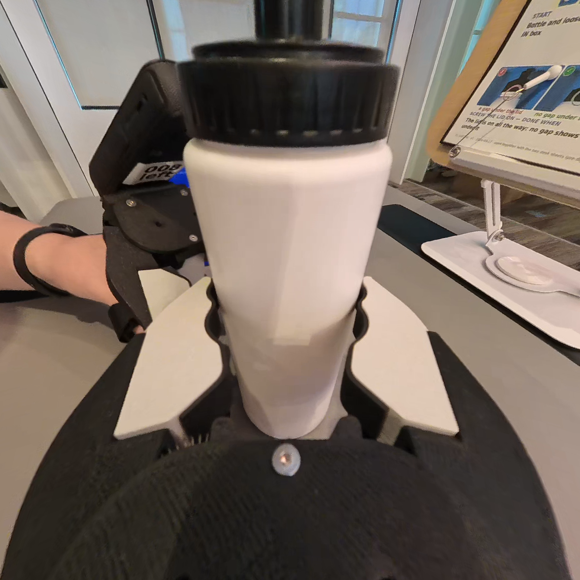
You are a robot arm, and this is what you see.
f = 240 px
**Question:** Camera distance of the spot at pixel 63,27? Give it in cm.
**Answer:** Roughly 174.6 centimetres.

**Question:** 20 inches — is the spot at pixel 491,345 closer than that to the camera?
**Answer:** yes

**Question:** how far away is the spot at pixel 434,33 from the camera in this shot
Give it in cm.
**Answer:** It's about 232.8 centimetres away.

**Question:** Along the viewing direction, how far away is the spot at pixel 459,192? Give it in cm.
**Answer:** Estimated at 287.2 centimetres.

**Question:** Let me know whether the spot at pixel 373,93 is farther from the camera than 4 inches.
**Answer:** no

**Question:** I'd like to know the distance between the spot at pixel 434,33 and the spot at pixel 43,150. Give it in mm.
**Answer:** approx 3599 millimetres

